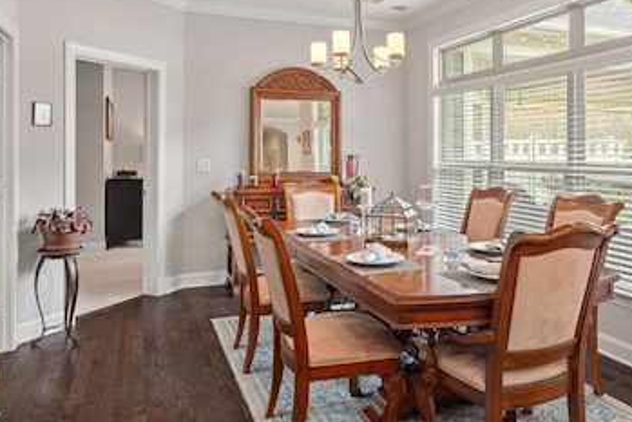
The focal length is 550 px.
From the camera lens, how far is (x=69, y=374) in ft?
11.3

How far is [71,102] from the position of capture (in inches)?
166

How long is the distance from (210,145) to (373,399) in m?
3.33

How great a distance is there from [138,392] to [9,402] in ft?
2.05

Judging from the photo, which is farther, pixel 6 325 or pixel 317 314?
pixel 6 325

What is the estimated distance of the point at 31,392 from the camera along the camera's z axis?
321cm

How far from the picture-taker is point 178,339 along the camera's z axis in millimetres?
4003

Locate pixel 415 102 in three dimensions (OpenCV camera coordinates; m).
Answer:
(1.09, -1.19, 5.83)

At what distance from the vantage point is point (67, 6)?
4128mm

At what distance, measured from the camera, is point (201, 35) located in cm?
527

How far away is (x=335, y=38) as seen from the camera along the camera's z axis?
3.54 metres

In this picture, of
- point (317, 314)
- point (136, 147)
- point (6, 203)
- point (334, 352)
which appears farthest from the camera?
point (136, 147)

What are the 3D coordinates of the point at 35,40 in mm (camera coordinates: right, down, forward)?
(-1963, -1211, 3915)

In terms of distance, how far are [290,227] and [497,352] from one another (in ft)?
6.59

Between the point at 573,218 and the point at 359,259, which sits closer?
the point at 359,259

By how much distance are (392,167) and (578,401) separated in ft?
13.5

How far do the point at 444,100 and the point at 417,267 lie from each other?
3.34m

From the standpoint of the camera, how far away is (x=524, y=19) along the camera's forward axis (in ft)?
13.5

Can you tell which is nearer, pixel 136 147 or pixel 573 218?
pixel 573 218

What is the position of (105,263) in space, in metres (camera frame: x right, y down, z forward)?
(-2.46, 0.59, 6.78)

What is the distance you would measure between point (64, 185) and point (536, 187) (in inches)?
141

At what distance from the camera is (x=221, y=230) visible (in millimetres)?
5522

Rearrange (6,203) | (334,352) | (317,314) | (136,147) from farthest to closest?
1. (136,147)
2. (6,203)
3. (317,314)
4. (334,352)
